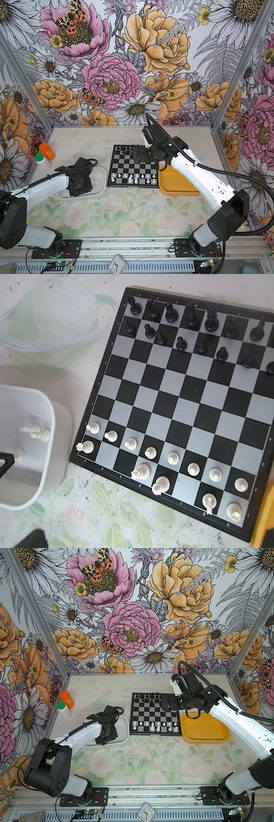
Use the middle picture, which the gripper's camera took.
camera-nearest of the point at <62, 303> and the white tray at <58, 425>: the white tray at <58, 425>
the point at <117, 494> vs the point at <212, 460> farther: the point at <117, 494>
measured depth of the board at <189, 397>: 12.4 in
spatial distance the white tray at <58, 425> to the point at <177, 422>: 6.9 in
real distance the point at <212, 460> to the board at <189, 397>: 3.5 in
3D dist the point at <262, 509> to the point at <184, 444>: 5.0 in
closer: the point at <63, 326> or the point at <184, 444>: the point at <184, 444>
camera depth of the point at <262, 509>: 10.7 in
